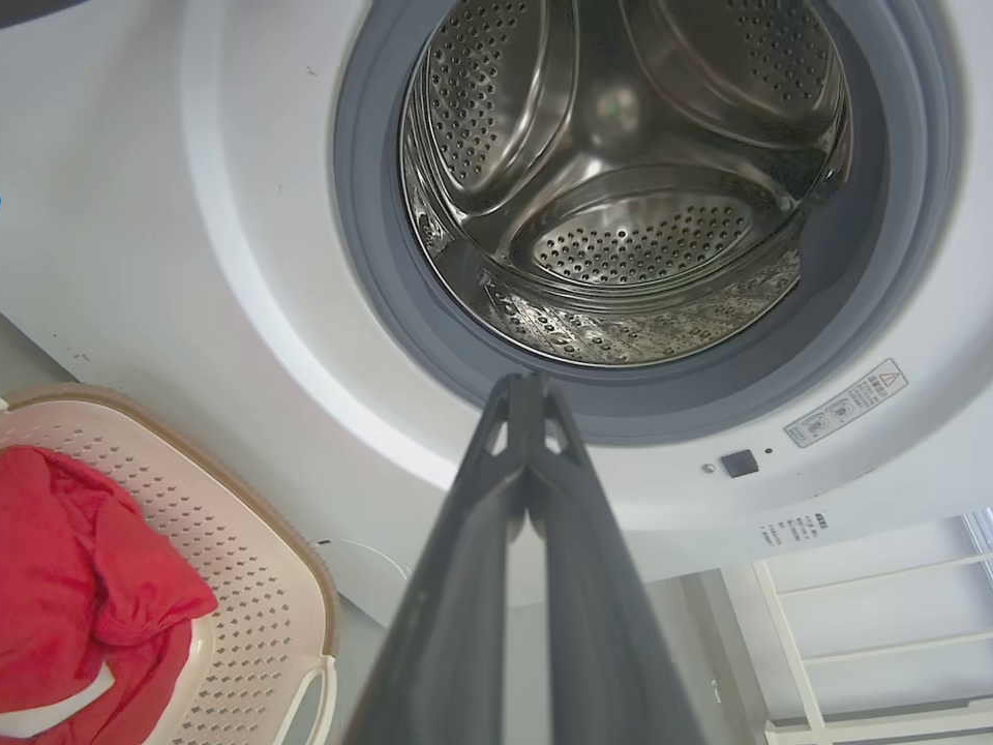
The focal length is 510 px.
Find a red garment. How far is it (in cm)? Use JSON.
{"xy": [35, 588], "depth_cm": 30.7}
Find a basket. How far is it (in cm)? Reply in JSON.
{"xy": [265, 643], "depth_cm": 43.7}
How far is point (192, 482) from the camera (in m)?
0.39
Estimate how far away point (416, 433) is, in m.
0.42
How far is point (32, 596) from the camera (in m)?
0.30
